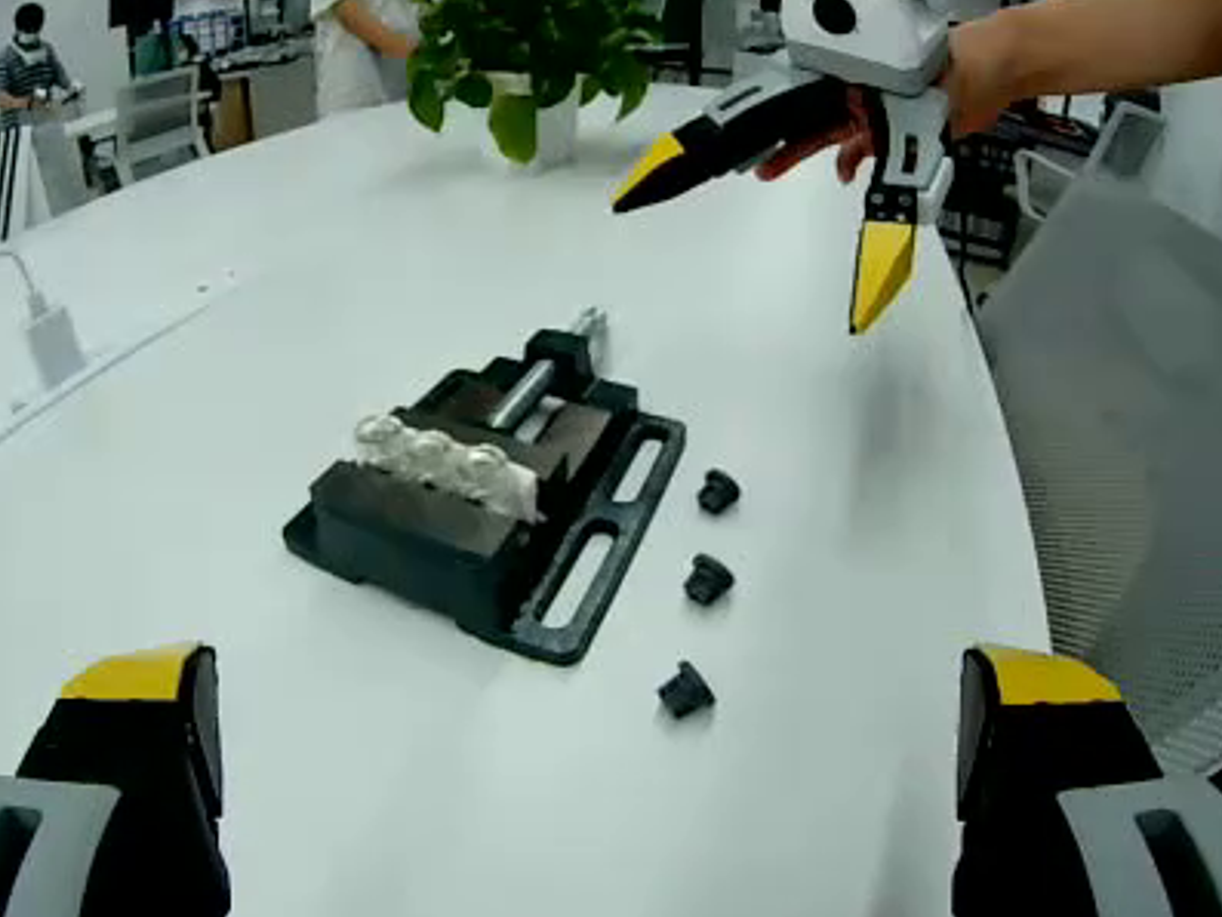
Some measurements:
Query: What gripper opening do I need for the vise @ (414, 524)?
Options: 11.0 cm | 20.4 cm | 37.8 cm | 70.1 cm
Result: 11.0 cm
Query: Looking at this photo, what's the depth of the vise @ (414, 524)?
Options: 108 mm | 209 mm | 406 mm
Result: 209 mm
